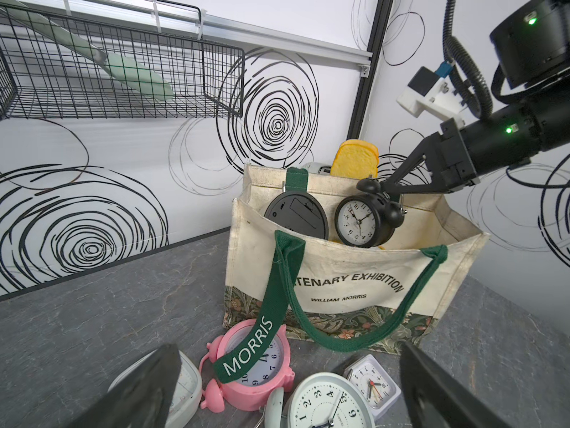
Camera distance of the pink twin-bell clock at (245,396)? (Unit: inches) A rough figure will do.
I'd say 12 inches.

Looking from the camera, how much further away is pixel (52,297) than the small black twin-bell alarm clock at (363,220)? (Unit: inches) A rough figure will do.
Pixel (52,297) sits 3 inches further back.

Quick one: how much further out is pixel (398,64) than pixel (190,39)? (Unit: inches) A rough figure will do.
11 inches behind.

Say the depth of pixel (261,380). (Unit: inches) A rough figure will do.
Pixel (261,380) sits about 13 inches away.

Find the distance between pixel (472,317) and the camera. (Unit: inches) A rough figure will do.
The camera is 19 inches from pixel (472,317).

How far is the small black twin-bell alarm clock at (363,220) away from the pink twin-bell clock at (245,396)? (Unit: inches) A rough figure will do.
Around 11 inches, point to point.

